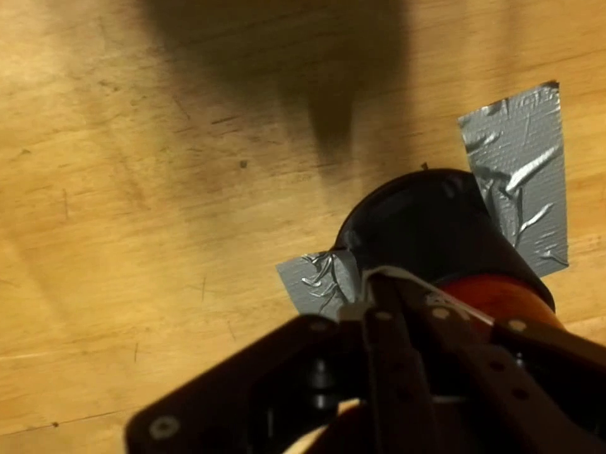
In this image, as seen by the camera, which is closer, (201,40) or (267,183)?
(201,40)

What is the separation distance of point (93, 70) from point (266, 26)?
0.257ft

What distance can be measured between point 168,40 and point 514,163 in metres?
0.180

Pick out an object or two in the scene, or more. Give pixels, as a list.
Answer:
- thin pale rubber band (433, 290)

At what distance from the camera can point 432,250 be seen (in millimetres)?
212

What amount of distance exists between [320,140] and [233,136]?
0.141 feet

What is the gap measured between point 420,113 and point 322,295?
11.9 cm

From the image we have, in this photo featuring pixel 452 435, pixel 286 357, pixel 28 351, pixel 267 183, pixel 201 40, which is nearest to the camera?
pixel 452 435

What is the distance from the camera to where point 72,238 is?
0.244 m

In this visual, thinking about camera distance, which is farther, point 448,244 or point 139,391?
point 139,391

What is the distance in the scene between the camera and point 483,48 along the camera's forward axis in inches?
8.39

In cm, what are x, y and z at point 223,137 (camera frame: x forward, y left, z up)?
(22.4, 3.9, 4.3)

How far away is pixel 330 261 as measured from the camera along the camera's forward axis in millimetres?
266

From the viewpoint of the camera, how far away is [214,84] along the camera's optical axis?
0.691ft

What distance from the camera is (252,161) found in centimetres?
23.2

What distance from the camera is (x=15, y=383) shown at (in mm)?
299

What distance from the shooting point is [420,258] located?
21.1cm

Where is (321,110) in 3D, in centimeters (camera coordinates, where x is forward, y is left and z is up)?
(22.1, -0.9, 5.6)
